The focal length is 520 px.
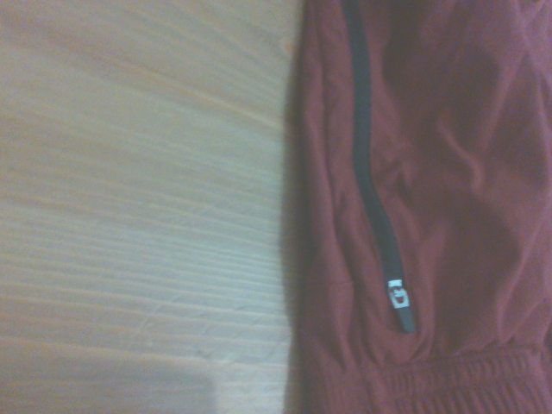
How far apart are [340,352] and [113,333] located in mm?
84

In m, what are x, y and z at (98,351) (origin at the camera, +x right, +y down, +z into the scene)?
(-0.050, 0.041, 0.150)

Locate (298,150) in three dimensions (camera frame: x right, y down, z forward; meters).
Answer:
(0.009, -0.023, 0.211)

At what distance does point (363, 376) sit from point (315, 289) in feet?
0.121

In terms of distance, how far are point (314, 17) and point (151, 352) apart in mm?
147

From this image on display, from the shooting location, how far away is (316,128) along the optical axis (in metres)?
0.210

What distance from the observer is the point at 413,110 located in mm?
235

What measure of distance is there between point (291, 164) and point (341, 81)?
0.141 ft

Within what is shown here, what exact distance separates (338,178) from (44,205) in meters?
0.110

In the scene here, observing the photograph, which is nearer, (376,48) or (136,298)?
(136,298)

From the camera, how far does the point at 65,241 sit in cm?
14.9

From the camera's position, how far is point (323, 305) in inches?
7.73

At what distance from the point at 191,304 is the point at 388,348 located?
8.0cm

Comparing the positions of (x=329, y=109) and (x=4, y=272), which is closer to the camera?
(x=4, y=272)

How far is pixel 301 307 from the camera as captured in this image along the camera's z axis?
0.655ft

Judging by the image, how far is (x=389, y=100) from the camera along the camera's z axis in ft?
0.770

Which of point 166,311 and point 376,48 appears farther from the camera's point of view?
point 376,48

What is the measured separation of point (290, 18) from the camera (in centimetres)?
21.5

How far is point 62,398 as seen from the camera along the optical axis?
142mm

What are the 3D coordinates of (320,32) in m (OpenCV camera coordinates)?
(0.019, -0.073, 0.219)

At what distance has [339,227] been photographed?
206 millimetres
